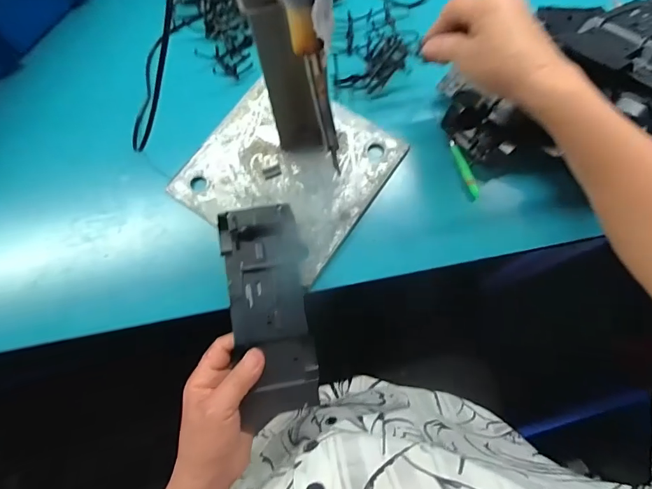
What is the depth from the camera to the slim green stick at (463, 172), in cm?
45.0
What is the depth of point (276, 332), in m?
0.382
